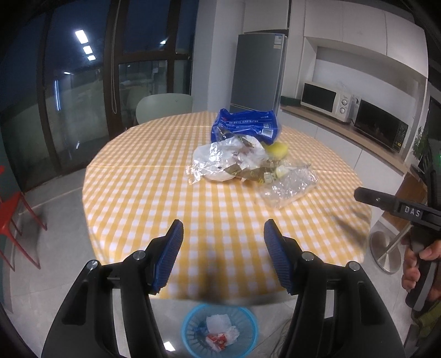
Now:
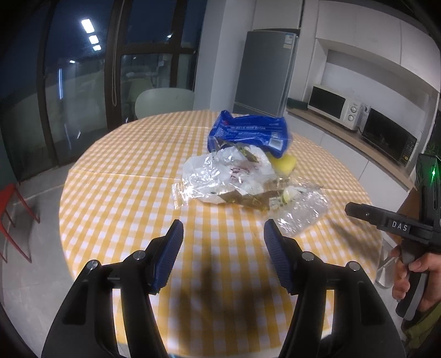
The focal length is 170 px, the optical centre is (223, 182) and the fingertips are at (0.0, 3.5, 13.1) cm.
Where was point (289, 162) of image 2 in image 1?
[281, 148]
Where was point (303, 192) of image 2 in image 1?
[293, 170]
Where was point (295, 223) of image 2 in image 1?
[286, 189]
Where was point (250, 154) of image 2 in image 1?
[246, 141]
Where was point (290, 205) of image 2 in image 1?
[282, 179]
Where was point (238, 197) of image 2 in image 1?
[239, 171]
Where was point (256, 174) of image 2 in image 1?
[252, 156]
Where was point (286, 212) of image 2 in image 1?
[278, 183]
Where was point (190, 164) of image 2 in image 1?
[199, 151]
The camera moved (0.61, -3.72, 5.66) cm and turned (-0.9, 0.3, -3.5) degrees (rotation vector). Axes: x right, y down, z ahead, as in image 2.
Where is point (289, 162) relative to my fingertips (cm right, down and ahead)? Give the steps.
In image 1: (281, 148)
Lens distortion: too large to triangulate
Depth by eye ≈ 33.6 cm
Right of the camera ≈ 13.8 cm
Down from the camera ≈ -4.1 cm
From the fingertips = (right, down, depth) - fingertips = (13.8, -4.1, 33.6) - (0.0, 3.5, 13.1) = (13.8, -7.6, 20.5) cm
Between the fingers? no
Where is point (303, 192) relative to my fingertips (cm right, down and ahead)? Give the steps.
In image 1: (293, 170)
Lens distortion: too large to triangulate
Depth by eye ≈ 24.6 cm
Right of the camera ≈ 12.6 cm
Down from the camera ≈ 1.5 cm
From the fingertips = (right, down, depth) - fingertips = (12.6, 1.5, 24.6) - (0.0, 3.5, 13.1) = (12.6, -2.0, 11.5) cm
Between the fingers? no
